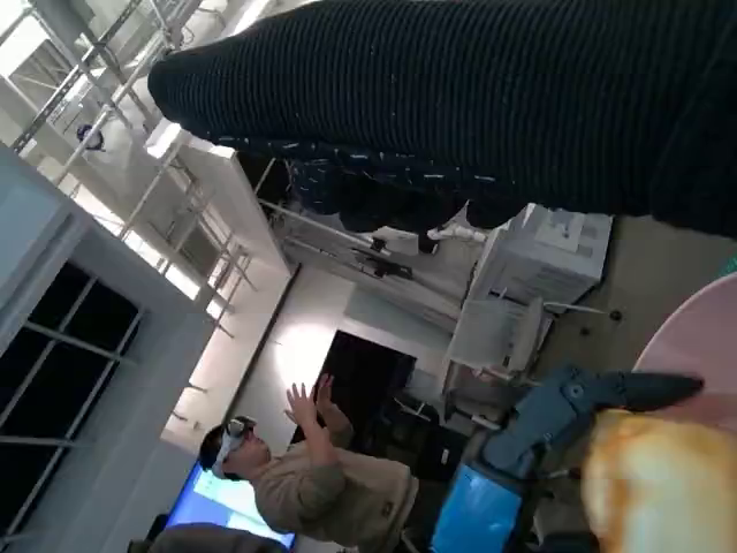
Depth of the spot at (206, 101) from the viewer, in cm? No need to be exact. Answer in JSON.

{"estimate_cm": 11}

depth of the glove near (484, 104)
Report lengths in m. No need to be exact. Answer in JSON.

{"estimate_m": 0.10}

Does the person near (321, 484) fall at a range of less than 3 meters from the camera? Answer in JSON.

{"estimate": true}

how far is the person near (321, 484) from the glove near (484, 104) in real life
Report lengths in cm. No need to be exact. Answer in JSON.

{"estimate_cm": 132}

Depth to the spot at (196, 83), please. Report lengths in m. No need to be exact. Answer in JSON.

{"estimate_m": 0.11}

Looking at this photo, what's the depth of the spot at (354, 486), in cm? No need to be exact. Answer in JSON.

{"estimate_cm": 135}

